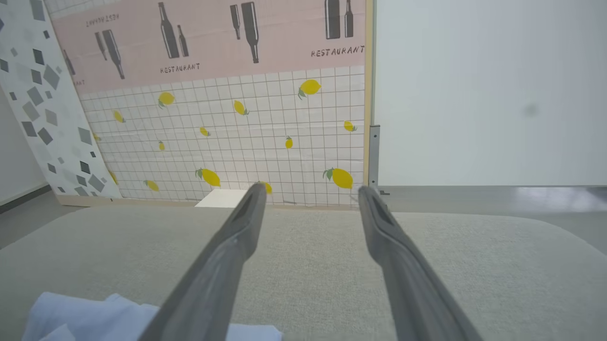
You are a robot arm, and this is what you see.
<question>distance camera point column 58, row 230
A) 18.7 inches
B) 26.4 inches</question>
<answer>A</answer>
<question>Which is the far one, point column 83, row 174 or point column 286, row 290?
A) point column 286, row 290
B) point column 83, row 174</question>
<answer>B</answer>
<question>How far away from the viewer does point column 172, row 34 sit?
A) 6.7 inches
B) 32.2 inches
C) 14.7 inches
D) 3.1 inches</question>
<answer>B</answer>
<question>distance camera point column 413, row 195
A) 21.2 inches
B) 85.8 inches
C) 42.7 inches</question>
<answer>C</answer>
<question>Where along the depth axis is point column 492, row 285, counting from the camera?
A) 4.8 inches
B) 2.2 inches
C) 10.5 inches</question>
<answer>C</answer>
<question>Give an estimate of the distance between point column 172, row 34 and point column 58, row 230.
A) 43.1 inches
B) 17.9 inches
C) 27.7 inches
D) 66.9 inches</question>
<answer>C</answer>
